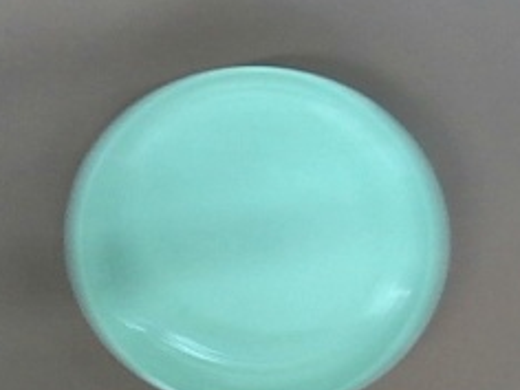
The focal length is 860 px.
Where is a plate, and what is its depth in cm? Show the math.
Position in the image: (261, 223)
Opposite edges: (67, 240), (448, 240)
Apparent size = 448 - 67 = 381 px
Physical size ≈ 20.2 cm
Distance from the camera = focal length * physical size / apparent size = 860 * 20.2 / 381 = 45.6 cm
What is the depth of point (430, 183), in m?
0.442
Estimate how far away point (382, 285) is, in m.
0.482
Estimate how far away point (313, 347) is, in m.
0.492
